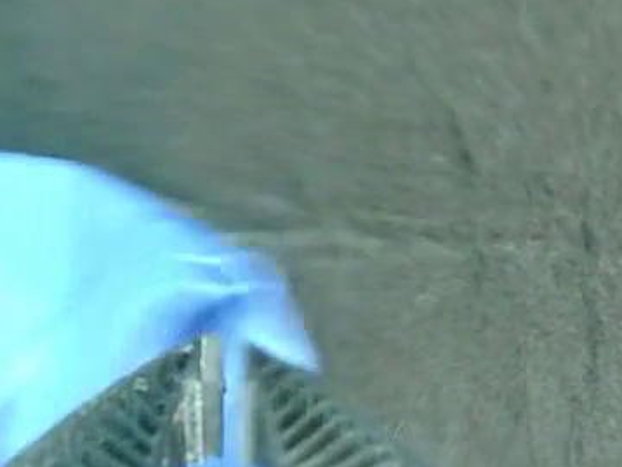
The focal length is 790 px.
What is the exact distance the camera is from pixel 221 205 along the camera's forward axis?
14.9 cm

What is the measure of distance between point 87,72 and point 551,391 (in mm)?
107

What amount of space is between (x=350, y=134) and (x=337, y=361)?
44mm

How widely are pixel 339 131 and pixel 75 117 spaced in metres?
0.049

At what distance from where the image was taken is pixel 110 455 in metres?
0.099

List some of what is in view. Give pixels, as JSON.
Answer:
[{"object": "blue shirt", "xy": [63, 297]}]

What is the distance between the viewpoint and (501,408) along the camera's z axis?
0.509 feet

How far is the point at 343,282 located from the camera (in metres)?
0.151

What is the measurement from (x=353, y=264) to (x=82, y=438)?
65mm

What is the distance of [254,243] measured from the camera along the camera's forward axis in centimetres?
15.0

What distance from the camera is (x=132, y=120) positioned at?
146 mm

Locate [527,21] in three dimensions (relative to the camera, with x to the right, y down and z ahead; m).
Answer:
(0.040, -0.039, 0.147)

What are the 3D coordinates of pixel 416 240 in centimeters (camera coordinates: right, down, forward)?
(2.0, 0.1, 15.1)

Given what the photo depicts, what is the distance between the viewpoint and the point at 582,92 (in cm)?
15.0

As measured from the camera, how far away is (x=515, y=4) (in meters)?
0.146
